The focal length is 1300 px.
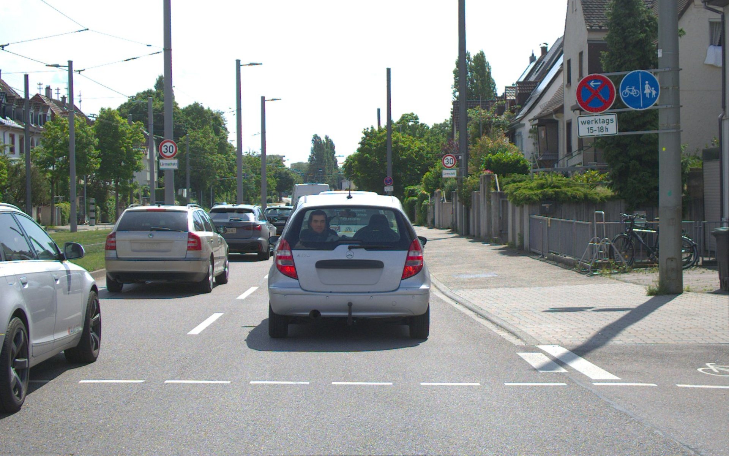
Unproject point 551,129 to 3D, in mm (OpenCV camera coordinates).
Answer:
(8930, -4389, 61447)

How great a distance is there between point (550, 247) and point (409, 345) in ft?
66.9

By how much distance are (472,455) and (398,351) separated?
17.4ft

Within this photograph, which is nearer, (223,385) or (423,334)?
(223,385)

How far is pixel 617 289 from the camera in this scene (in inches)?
831

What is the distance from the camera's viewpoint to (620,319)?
1618 centimetres

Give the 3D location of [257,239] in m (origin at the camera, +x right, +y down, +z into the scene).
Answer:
(-2.71, 0.41, 33.71)

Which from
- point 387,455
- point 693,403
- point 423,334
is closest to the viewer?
point 387,455

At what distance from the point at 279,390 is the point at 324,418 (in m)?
1.27

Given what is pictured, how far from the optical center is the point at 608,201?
116ft

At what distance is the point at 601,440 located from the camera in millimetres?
8482

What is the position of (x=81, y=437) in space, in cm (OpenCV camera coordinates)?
(-181, 137, 837)

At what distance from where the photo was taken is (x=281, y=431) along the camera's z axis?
28.5ft

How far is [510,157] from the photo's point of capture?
178 ft

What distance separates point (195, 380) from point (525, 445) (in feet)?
11.9

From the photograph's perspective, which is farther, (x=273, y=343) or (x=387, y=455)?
(x=273, y=343)

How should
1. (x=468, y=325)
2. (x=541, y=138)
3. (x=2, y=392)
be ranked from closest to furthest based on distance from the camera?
1. (x=2, y=392)
2. (x=468, y=325)
3. (x=541, y=138)

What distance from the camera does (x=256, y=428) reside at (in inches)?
346

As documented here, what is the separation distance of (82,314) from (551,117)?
161 feet

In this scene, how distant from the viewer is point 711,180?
35.5 meters

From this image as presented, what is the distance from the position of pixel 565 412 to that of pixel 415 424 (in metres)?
1.21

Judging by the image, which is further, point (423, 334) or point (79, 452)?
point (423, 334)

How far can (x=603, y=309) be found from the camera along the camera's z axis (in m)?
17.5
